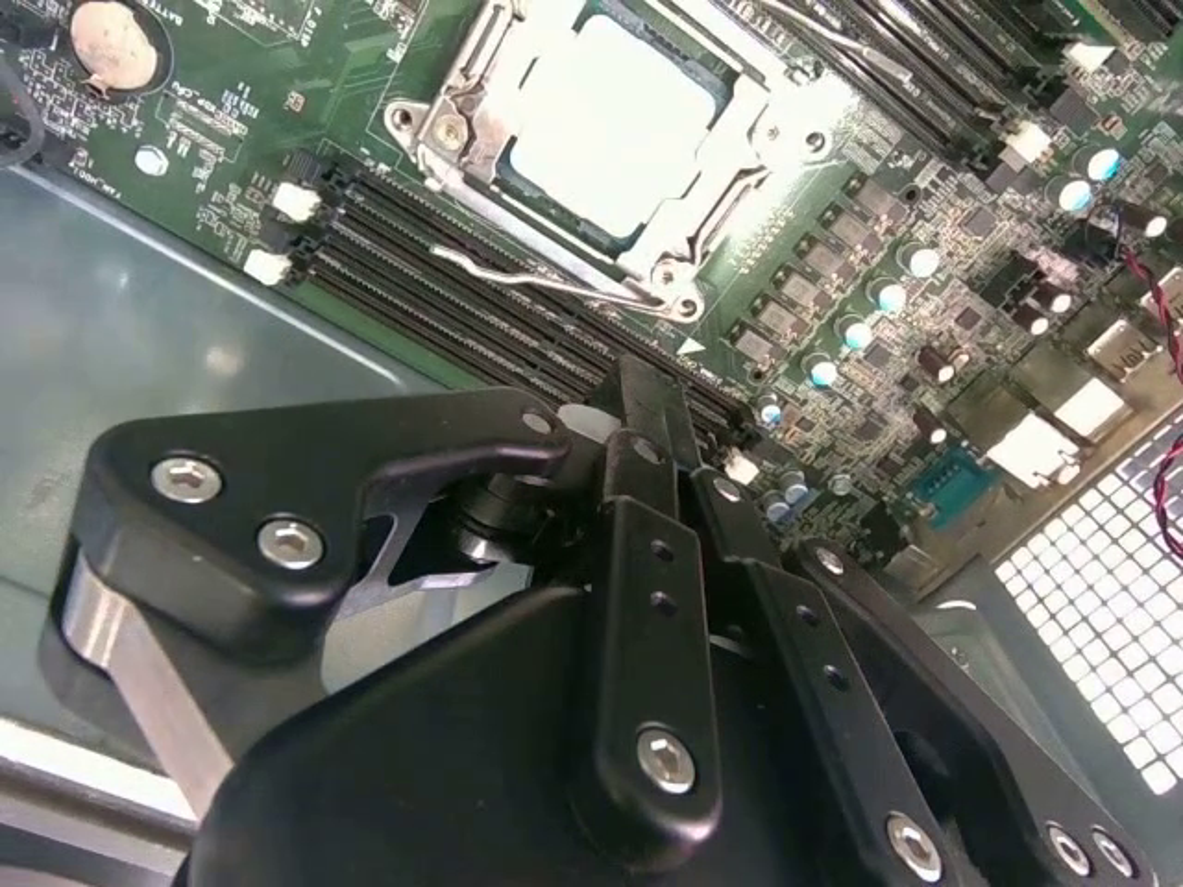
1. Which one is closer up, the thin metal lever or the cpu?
the cpu
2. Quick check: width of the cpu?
around 4.7 centimetres
